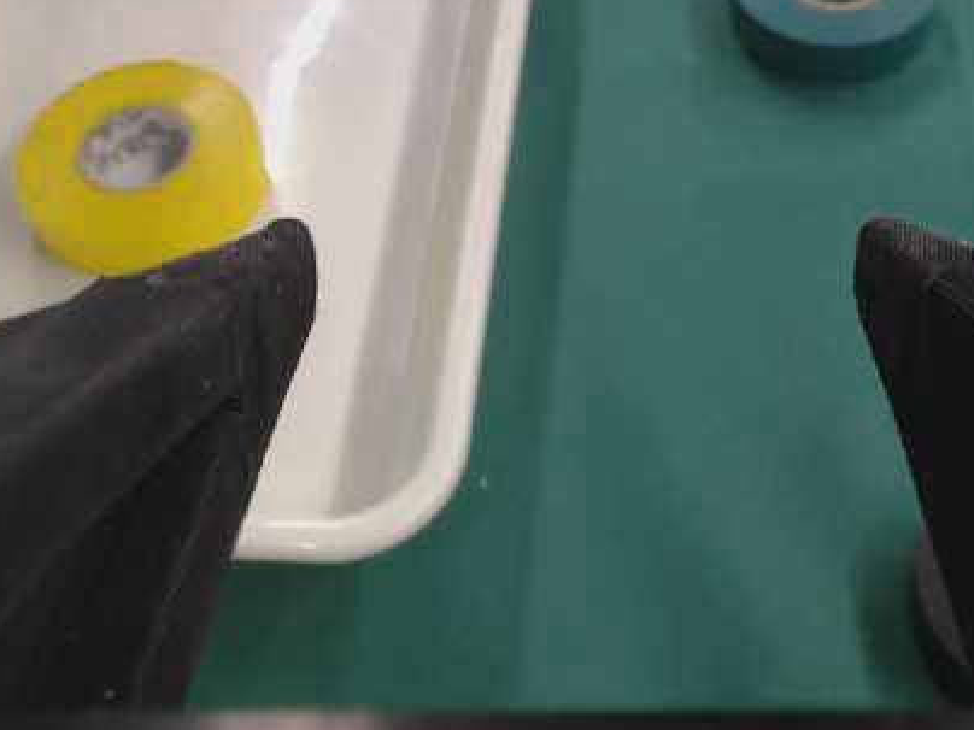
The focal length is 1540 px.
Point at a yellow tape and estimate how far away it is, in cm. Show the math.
Location: (143, 165)
Endpoints: (23, 204), (256, 127)
Size in the image = √((256 − 23)² + (204 − 127)²) = 245 px
Real size ≈ 7.4 cm
Depth = focal length × real size / size in the image = 1540 × 7.4 / 245 = 46.5 cm
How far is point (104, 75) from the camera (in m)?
0.50
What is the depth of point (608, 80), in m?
0.52
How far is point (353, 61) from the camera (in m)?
0.53
